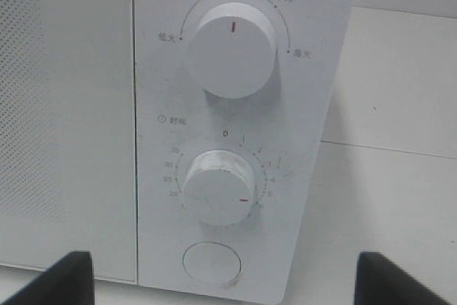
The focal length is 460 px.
Prompt: Checking: how far is the round dial at x=233, y=47 from my camera right now?
Response: 19.3 cm.

Prompt: Seen from my wrist camera, is the round dial at x=233, y=47 above or below my line, and how far?
Response: 4.8 cm up.

Prompt: Euclidean distance, fingertips → the microwave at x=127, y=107?
Response: 13.7 cm.

Prompt: How far do I shift left or right to line up with the round dial at x=233, y=47?
Response: 0.5 cm to the right.

